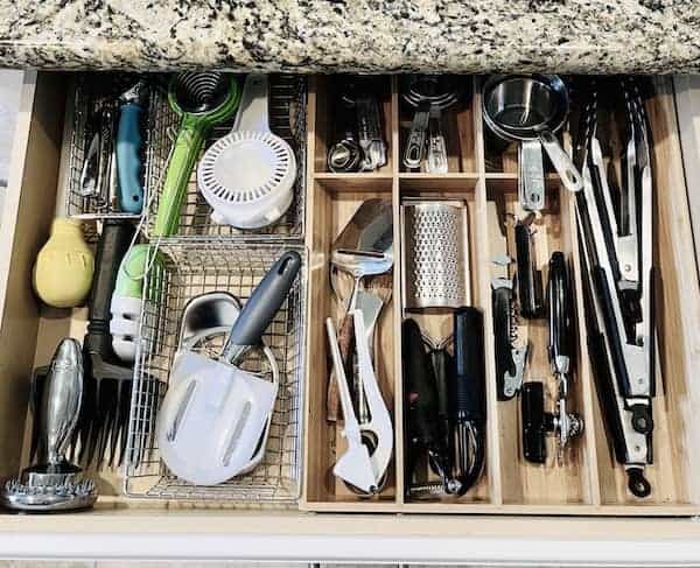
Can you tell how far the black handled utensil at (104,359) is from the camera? About 94.5 cm.
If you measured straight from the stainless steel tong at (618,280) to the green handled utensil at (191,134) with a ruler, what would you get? About 39.1 cm, straight-line.
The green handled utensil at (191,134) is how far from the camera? The camera is 98.1 cm from the green handled utensil at (191,134).
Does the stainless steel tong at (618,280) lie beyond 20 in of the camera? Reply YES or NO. YES
